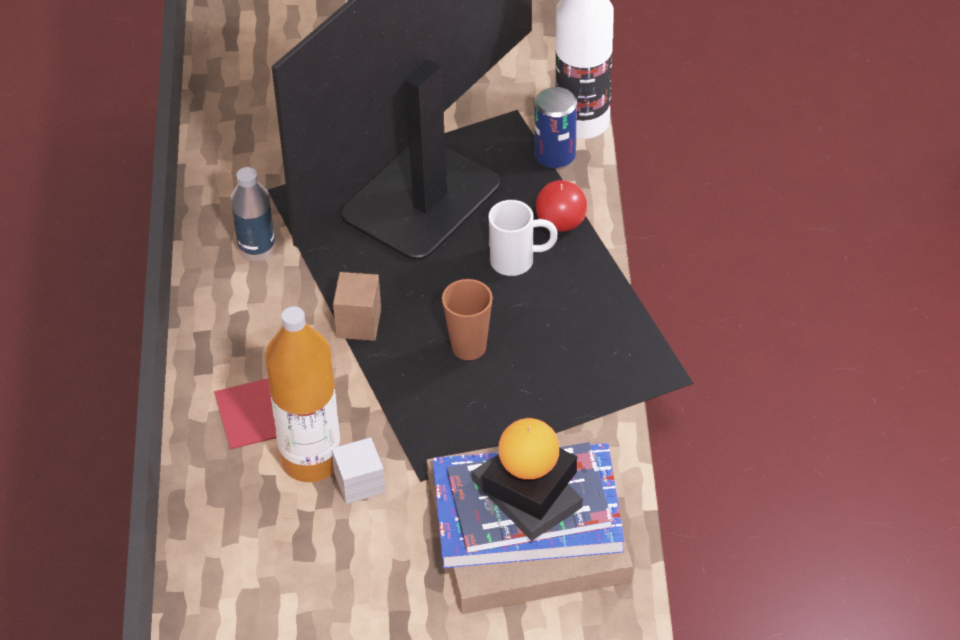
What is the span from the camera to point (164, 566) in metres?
3.133

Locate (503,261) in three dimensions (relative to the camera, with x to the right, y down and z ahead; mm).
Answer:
(35, -88, 3445)

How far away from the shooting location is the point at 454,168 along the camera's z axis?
3.602 m

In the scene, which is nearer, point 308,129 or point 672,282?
point 308,129

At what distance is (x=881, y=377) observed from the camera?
4100mm

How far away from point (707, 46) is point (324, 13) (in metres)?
1.092

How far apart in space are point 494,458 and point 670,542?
2.766 ft

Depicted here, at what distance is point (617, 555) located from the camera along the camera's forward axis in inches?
121.38

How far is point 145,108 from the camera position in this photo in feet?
15.053

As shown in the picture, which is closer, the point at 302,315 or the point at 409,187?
the point at 302,315

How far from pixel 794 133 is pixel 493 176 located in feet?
3.625

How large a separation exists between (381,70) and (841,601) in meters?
1.223

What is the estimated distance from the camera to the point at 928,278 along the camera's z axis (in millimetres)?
4252

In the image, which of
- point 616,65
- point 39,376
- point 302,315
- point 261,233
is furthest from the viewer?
point 616,65

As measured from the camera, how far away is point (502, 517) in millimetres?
3076

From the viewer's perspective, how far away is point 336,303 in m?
3.333

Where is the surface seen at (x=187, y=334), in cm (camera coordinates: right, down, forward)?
(-43.6, 2.2, 340.5)

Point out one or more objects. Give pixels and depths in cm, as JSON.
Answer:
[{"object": "cup", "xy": [467, 317], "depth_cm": 327.0}, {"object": "tile", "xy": [247, 413], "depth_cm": 330.0}]
